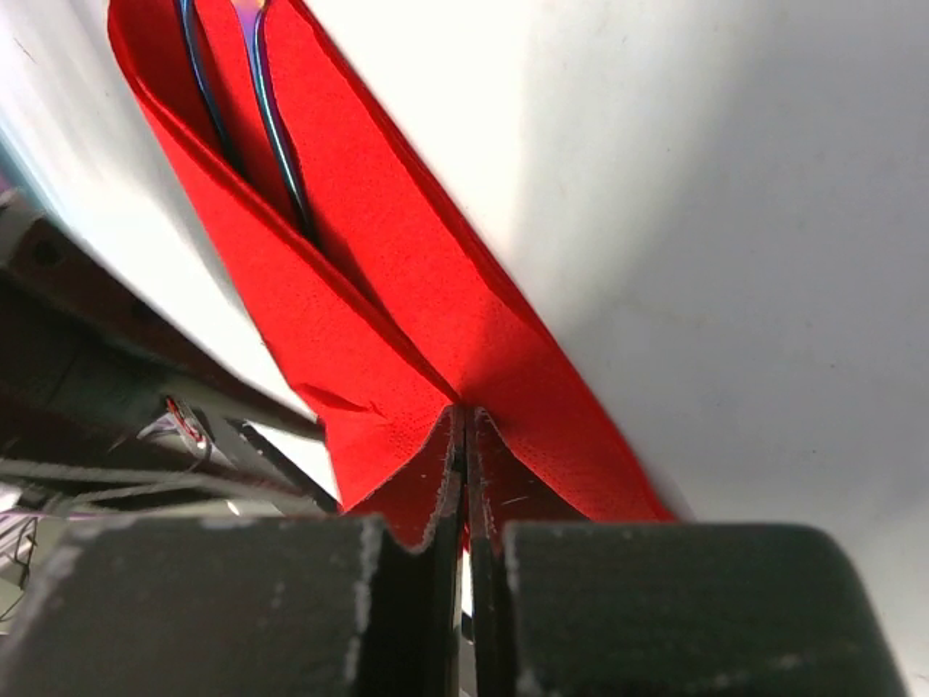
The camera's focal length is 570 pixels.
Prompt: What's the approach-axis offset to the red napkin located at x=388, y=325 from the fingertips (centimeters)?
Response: Approximately 1.9 centimeters.

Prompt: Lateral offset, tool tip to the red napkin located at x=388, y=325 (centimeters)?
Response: 2.1 centimeters left.

